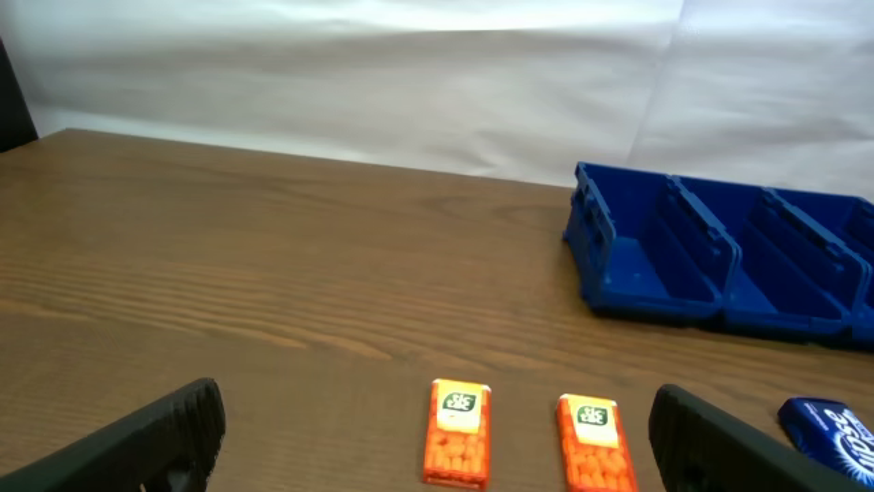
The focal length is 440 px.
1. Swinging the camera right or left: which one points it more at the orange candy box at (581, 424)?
right
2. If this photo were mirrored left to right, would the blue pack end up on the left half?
yes
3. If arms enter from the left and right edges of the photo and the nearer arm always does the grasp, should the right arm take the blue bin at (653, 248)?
yes
